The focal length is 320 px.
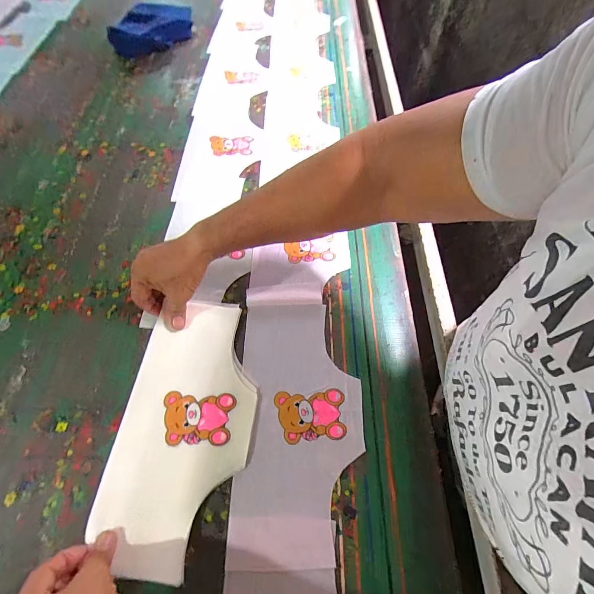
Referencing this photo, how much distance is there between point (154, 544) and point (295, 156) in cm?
64.4

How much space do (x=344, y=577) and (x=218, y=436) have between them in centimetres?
19.5

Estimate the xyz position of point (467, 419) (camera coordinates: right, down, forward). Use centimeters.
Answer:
(15.5, 11.2, 29.2)

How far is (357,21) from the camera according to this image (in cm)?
93.6

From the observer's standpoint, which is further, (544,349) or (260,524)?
(260,524)

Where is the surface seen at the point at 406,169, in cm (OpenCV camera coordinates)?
(10.2, -11.9, 30.0)

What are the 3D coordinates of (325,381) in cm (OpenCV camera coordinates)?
(3.7, 11.1, 42.1)

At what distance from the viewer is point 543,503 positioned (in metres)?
0.18

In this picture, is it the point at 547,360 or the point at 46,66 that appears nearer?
the point at 547,360

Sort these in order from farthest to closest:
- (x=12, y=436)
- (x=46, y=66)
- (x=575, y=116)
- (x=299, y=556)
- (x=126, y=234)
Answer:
(x=46, y=66)
(x=126, y=234)
(x=12, y=436)
(x=299, y=556)
(x=575, y=116)

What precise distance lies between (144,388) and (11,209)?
42.8cm

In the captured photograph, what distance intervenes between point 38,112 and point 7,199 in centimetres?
29.3

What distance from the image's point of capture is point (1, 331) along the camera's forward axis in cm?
45.0

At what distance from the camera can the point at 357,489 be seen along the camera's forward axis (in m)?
0.37

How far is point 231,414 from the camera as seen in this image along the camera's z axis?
39.7 cm

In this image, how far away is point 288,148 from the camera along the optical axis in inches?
25.59

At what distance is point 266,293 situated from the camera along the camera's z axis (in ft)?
1.57

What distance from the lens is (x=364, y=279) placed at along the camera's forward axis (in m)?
0.50

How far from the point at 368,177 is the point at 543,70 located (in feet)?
0.47

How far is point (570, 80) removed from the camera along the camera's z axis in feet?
0.61

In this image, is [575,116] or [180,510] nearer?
[575,116]

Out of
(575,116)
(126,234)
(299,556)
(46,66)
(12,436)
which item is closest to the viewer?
(575,116)

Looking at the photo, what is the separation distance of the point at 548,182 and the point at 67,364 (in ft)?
1.80
